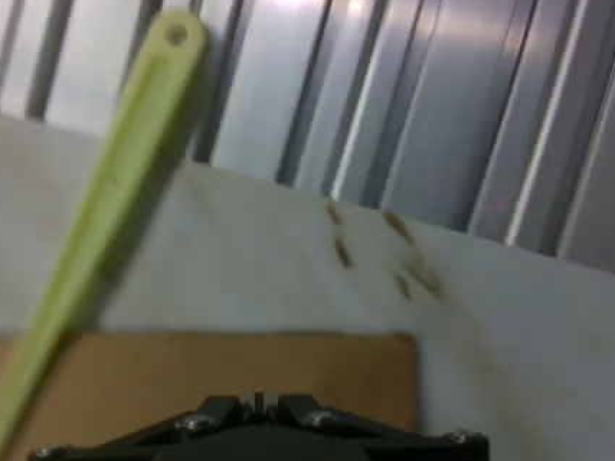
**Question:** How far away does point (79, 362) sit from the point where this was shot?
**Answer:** ~11 inches

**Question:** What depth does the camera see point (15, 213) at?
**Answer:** ~12 inches

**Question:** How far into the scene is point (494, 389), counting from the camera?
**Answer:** ~11 inches

